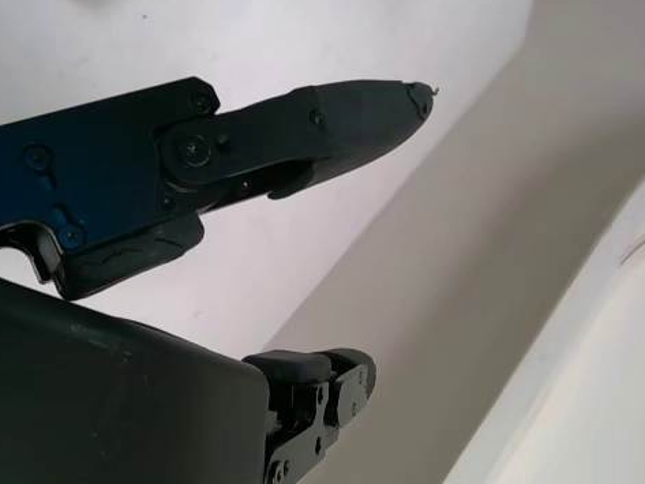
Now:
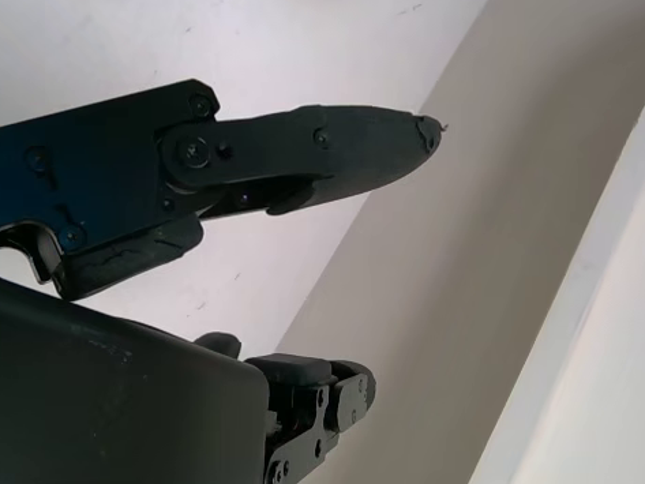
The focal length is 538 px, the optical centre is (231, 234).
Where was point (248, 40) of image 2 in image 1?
[241, 97]
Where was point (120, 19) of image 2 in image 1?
[115, 64]
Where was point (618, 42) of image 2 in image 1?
[611, 148]
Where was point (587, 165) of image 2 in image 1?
[566, 261]
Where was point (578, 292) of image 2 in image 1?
[537, 384]
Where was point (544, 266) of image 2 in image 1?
[512, 353]
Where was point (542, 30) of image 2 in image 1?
[540, 124]
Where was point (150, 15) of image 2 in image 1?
[146, 64]
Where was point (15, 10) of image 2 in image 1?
[14, 44]
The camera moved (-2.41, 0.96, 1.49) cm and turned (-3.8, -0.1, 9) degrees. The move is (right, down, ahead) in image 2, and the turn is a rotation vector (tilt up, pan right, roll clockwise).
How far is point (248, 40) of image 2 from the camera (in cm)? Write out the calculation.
Match in image 1: (241, 97)
Lens distortion: small
Corrected for the turn = (241, 97) rotated by (3.8, 0.1, -9) degrees = (217, 58)
Disparity in x = 217 - 248 = -31 px
Pixels from centre = 217 - 231 = -14 px
Depth = (focal length * move right - pixels from centre * move ahead) / disparity = (538 * (-2.41) - (-14) * 1.49) / (-31) = (-1296.58 - (-20.86)) / (-31) = -1275.72 / (-31) = 41.2 cm
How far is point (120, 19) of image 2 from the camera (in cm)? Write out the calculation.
Match in image 1: (115, 64)
Lens distortion: small
Corrected for the turn = (115, 64) rotated by (3.8, 0.1, -9) degrees = (85, 45)
Disparity in x = 85 - 120 = -35 px
Pixels from centre = 85 - 231 = -146 px
Depth = (focal length * move right - pixels from centre * move ahead) / disparity = (538 * (-2.41) - (-146) * 1.49) / (-35) = (-1296.58 - (-217.54)) / (-35) = -1079.04 / (-35) = 30.8 cm
